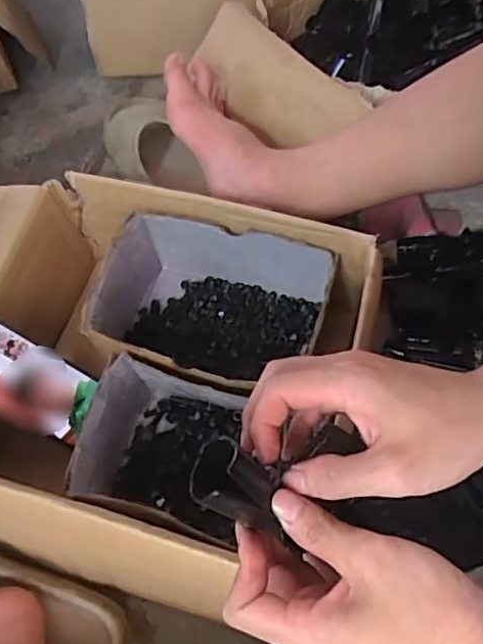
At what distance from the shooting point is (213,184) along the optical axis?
2.054 ft

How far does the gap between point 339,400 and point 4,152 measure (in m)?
0.677

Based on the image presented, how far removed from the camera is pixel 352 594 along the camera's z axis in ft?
0.965

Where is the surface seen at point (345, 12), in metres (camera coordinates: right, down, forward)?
(0.136, -0.404, 0.758)

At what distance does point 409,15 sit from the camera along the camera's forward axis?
74.2 centimetres

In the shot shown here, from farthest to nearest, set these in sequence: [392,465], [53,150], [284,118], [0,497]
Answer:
[53,150] → [284,118] → [0,497] → [392,465]

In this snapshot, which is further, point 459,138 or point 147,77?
point 147,77

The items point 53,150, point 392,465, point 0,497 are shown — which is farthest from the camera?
point 53,150

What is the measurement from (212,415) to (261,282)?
155mm

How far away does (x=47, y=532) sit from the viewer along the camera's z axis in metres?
0.454

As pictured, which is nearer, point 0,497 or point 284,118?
point 0,497

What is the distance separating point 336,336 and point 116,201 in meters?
0.266

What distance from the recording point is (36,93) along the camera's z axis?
0.850m

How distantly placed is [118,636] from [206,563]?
0.455ft

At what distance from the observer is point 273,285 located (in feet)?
2.051

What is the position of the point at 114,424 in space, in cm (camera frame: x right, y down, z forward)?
(-11.3, 9.2, 52.6)

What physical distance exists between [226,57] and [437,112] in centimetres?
27.2

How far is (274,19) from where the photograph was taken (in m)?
0.801

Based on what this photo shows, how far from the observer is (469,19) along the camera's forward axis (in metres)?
0.743

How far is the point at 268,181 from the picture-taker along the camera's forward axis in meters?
0.586

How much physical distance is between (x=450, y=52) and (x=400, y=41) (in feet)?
0.222

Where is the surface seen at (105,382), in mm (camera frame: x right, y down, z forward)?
(-117, 53, 511)

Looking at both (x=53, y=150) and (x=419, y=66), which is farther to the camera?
(x=53, y=150)
